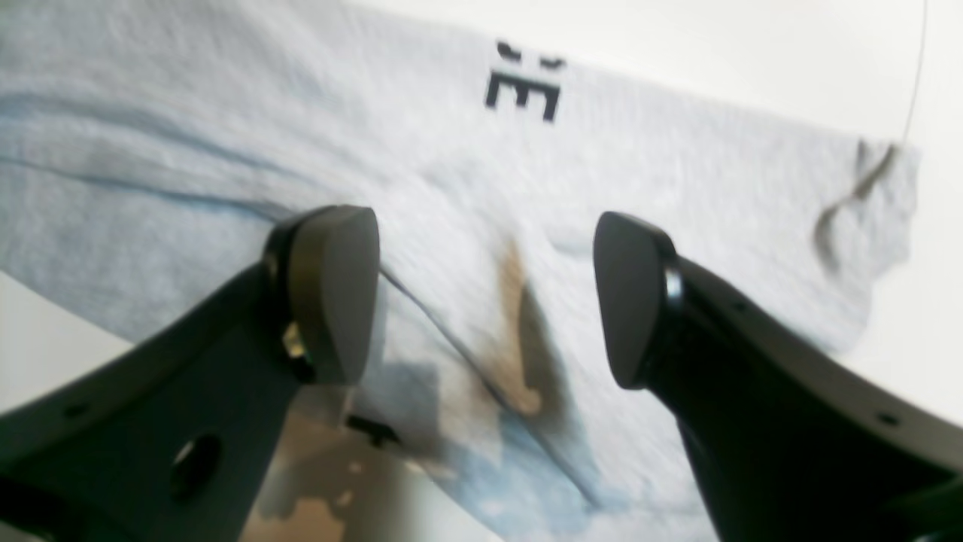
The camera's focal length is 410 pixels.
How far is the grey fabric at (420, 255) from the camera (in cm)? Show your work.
Actual span ≈ 20.6 cm
Endpoints: (378, 415), (478, 36)
Span in the image = √((478 - 378)² + (415 - 36)²) = 392 px
Depth = focal length × actual span / span in the image = 410 × 20.6 / 392 = 21.5 cm
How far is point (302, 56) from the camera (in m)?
0.220
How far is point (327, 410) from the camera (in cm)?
20.9
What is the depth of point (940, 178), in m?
0.211
